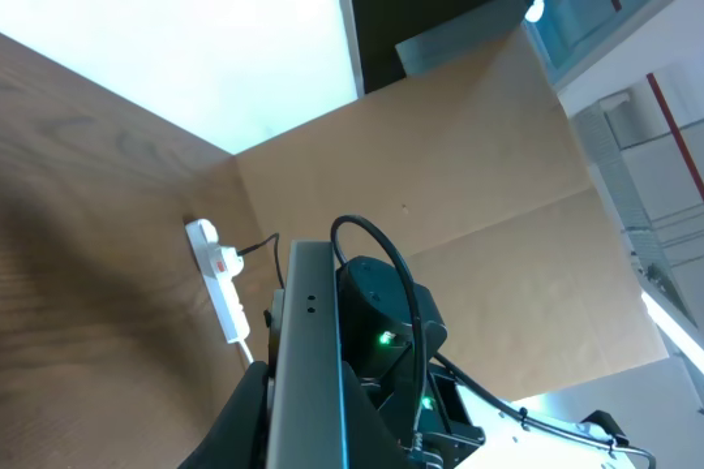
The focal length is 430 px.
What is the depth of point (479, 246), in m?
0.981
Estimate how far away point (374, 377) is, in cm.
24.1
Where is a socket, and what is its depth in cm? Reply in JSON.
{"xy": [222, 282], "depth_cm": 70.0}
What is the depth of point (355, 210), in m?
1.054
